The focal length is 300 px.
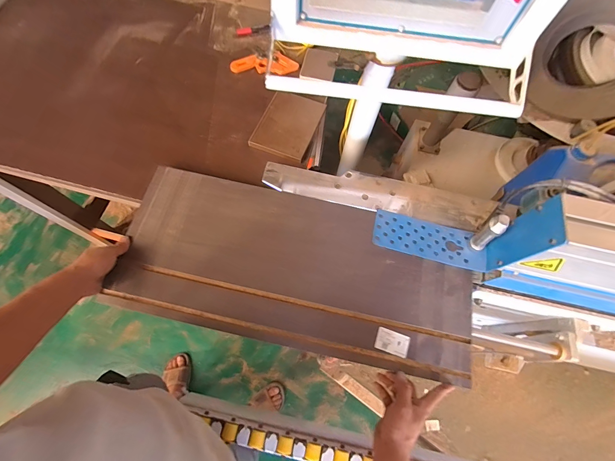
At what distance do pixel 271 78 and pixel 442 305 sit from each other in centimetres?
53.0

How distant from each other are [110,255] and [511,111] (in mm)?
738

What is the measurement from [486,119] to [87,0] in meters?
2.071

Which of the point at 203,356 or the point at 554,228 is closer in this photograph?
the point at 554,228

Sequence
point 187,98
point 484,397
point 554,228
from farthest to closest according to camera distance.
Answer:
point 484,397 → point 187,98 → point 554,228

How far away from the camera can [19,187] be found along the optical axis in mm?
972

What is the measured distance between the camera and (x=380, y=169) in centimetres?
171.5

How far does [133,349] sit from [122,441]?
3.928 ft

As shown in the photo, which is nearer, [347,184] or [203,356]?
[347,184]

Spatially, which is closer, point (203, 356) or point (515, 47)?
point (515, 47)

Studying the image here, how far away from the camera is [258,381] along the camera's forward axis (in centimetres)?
130.2

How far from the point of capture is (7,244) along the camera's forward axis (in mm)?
1453

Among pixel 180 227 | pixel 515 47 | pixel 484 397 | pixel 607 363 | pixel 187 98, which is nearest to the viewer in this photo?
pixel 515 47

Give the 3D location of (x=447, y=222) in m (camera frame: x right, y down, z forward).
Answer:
(0.314, -0.018, 0.662)

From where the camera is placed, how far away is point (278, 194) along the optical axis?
0.665m

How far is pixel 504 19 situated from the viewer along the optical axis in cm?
45.8

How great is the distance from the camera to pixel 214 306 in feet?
1.907

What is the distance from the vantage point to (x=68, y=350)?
127.6 cm

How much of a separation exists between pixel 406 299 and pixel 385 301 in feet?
0.137

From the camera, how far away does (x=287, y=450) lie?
51.0 cm

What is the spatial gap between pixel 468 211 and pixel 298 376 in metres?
1.031

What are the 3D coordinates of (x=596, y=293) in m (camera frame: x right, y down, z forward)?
(0.527, 0.114, 0.541)

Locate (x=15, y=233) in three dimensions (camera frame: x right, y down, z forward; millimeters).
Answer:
(-1446, 16, 1468)
